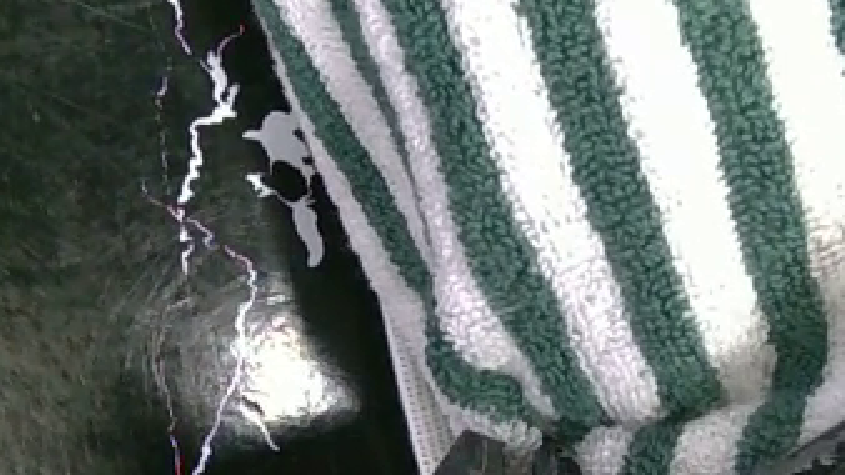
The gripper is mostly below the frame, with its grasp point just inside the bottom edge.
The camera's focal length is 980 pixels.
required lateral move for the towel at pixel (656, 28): right
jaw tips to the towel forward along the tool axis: 2.1 cm
